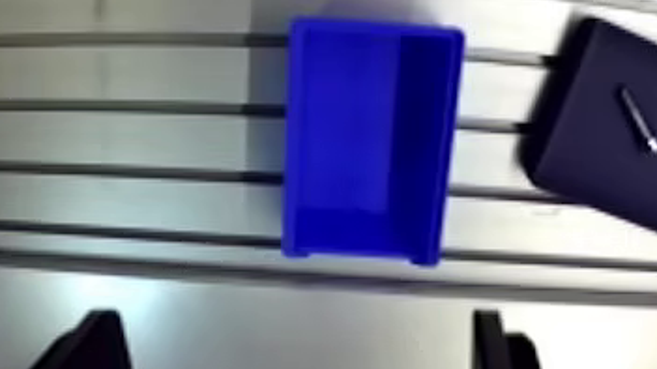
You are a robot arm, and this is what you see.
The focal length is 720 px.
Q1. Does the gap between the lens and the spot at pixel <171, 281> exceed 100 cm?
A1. no

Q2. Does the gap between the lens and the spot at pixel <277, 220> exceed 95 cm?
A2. no

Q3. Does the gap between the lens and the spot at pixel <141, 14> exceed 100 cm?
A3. no

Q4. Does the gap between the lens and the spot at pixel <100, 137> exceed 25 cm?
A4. yes

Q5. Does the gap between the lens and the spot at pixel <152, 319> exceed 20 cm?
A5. yes

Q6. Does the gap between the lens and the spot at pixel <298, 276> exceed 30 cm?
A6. yes

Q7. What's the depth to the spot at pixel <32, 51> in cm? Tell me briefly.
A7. Looks like 50.6 cm.

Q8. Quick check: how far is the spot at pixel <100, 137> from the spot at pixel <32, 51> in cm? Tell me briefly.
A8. I'd say 8.6 cm.

